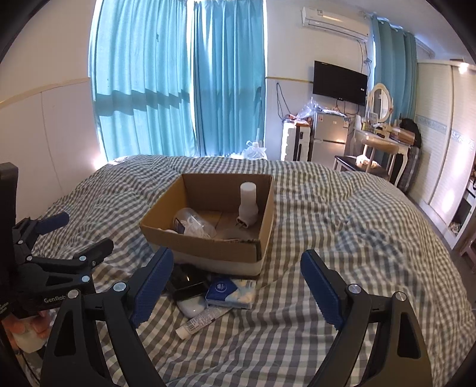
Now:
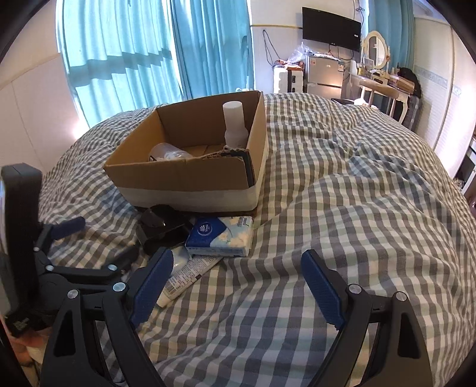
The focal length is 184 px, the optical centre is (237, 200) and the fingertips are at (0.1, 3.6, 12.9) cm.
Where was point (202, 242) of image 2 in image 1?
[219, 297]
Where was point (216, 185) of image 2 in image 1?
[233, 258]
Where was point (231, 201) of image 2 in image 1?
[241, 268]
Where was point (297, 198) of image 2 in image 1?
[291, 268]
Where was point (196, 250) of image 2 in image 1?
[213, 302]
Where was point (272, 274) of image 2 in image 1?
[268, 323]
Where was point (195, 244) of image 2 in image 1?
[213, 297]
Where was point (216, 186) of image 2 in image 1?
[233, 259]
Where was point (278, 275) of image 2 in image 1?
[272, 323]
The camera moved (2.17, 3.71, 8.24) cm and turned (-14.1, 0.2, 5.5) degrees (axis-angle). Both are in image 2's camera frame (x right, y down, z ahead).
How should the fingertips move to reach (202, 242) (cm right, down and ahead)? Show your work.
Same point in image 1: (219, 297)
Lens distortion: significant, but it mostly cancels in the depth
Corrected for the turn = (219, 297) rotated by (14.1, -0.2, -5.5) degrees = (226, 246)
Shift in x = 226 − 202 = 24 px
Pixels from centre = 226 − 237 = -11 px
Depth = (focal length × move right − pixels from centre × move ahead) ÷ shift = (184 × 2.17 − (-11) × 8.24) ÷ 24 = (399.28 − (-90.64)) ÷ 24 = 489.92 ÷ 24 = 20.4 cm
Right of the camera ≈ -4.0 cm
Down from the camera ≈ 4.8 cm
Offset = (right, down, depth) − fingertips = (-4.0, 4.8, 20.4) − (0.1, 3.6, 12.9) = (-4.1, 1.2, 7.5) cm
Between the fingers? no
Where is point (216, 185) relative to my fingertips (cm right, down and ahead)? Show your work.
Same point in image 1: (233, 258)
Lens distortion: too large to triangulate
Depth by eye ≈ 20.1 cm
Right of the camera = (x − centre x) × depth ÷ focal length = (216 − 237) × 20.1 ÷ 184 = -2.3 cm
Down from the camera = (y − centre y) × depth ÷ focal length = (185 − 200) × 20.1 ÷ 184 = -1.6 cm
Offset = (right, down, depth) − fingertips = (-2.3, -1.6, 20.1) − (0.1, 3.6, 12.9) = (-2.4, -5.2, 7.2) cm
Between the fingers? no
